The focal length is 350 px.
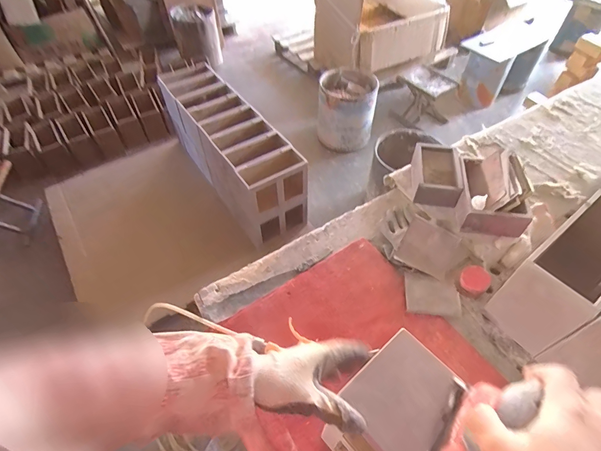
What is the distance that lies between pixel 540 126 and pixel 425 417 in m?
1.059

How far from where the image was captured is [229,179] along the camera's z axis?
1689 millimetres

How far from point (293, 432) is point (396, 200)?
0.632 metres

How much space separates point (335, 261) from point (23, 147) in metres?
2.203

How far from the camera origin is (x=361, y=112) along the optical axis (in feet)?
6.853

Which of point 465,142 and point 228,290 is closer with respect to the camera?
point 228,290

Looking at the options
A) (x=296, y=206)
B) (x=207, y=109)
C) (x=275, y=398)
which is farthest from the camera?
(x=207, y=109)

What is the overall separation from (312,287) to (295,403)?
0.422 metres

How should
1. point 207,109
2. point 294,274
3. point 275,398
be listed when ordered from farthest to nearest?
point 207,109
point 294,274
point 275,398

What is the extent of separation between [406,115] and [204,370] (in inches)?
95.64

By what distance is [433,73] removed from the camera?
92.33 inches

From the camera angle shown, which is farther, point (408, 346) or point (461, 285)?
point (461, 285)

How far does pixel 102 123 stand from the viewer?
7.134 feet

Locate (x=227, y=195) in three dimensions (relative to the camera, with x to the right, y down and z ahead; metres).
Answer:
(-0.383, -0.157, 1.830)

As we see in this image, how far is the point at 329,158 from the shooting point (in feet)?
7.277

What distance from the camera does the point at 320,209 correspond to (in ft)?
6.580

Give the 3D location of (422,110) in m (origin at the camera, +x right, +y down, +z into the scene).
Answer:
(0.805, -0.758, 2.308)

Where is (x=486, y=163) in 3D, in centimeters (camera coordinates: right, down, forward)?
(45.8, -15.1, 86.5)

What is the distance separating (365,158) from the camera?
2.167m

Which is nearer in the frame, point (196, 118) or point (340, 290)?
point (340, 290)

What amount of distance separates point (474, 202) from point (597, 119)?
2.301 ft

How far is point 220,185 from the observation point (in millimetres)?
1835

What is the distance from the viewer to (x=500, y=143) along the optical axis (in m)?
1.033
